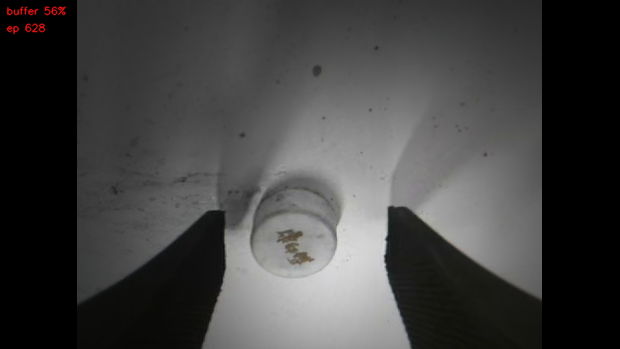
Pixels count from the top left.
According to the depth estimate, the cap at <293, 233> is 4.4 inches from the camera.
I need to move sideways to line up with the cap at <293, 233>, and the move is 0.2 inches to the left.
